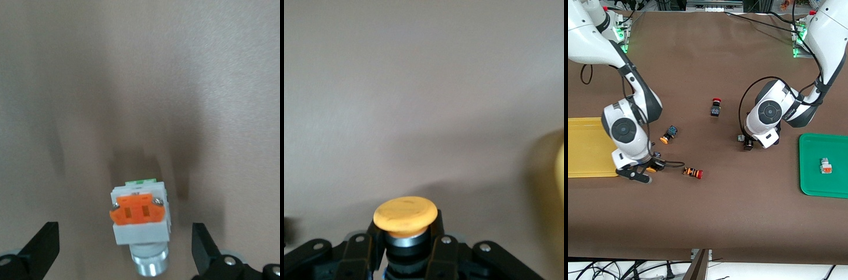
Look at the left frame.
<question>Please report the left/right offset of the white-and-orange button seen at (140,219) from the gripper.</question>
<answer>Right: 10 mm</answer>
